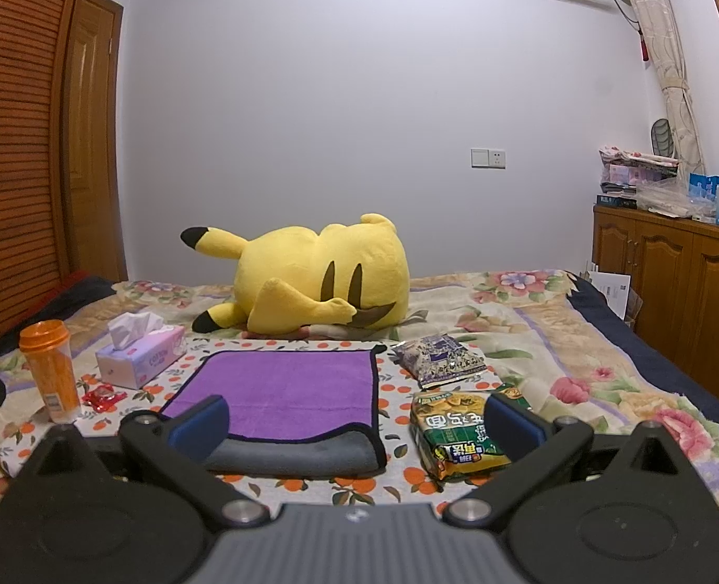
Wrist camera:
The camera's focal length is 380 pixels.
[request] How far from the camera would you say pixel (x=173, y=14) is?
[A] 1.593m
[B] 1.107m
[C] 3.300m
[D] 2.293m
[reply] [A] 1.593m
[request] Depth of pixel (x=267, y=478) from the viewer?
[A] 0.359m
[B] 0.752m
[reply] [A] 0.359m
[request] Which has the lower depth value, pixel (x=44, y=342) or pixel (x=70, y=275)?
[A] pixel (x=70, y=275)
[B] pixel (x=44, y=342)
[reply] [B] pixel (x=44, y=342)
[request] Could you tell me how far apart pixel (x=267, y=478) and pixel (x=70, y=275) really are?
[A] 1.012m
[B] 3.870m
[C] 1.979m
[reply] [A] 1.012m
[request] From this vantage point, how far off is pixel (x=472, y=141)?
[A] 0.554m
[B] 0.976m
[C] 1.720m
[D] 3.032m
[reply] [C] 1.720m
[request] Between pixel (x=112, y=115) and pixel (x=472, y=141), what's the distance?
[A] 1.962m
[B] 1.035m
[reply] [A] 1.962m
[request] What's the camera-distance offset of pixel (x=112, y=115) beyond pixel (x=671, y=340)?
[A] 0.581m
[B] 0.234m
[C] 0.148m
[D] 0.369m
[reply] [A] 0.581m
